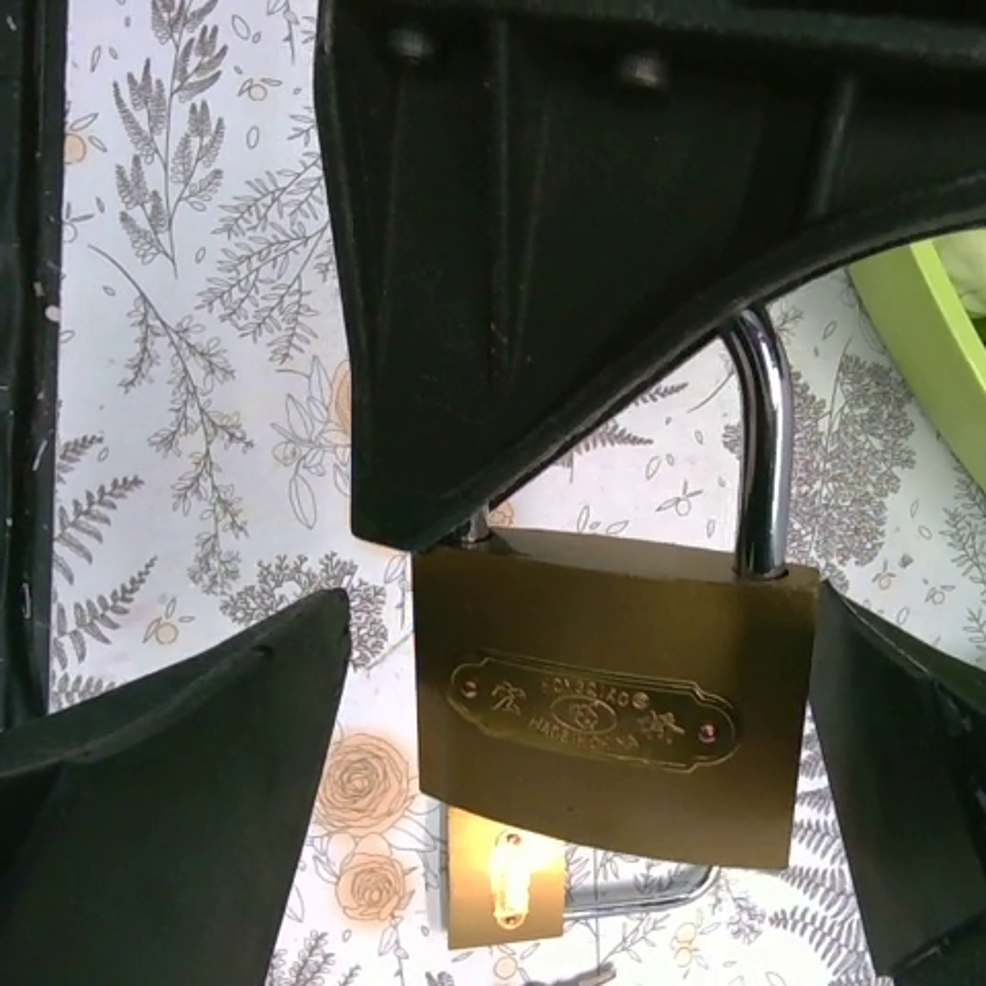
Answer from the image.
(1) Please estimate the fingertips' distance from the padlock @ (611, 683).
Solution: 2.6 cm
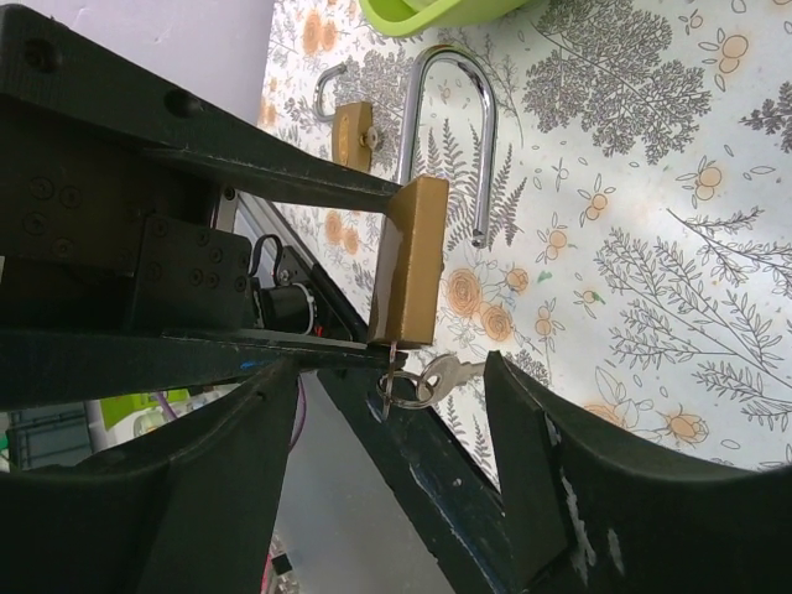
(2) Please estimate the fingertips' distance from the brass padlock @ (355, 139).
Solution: 36.2 cm
